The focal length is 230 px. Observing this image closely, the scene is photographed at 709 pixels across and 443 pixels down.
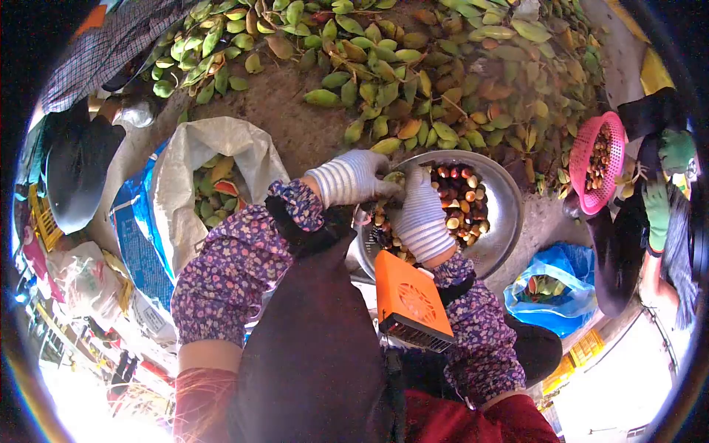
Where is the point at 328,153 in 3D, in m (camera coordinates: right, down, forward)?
(-0.064, -0.157, 0.431)

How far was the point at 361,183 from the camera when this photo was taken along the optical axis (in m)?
0.270

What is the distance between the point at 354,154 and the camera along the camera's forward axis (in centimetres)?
29.4

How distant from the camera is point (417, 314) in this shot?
200 millimetres

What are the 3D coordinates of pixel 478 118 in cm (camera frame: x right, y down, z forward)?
(23.6, -22.9, 37.0)

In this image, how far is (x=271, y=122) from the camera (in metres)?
0.392

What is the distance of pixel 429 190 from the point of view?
284mm

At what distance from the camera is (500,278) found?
0.658m

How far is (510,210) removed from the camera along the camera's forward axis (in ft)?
1.309

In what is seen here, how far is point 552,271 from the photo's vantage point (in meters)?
0.497

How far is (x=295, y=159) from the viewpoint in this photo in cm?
43.9

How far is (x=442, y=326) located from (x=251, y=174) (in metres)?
0.394

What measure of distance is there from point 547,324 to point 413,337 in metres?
0.735

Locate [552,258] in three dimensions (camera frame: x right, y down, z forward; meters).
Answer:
(0.610, 0.083, 0.526)
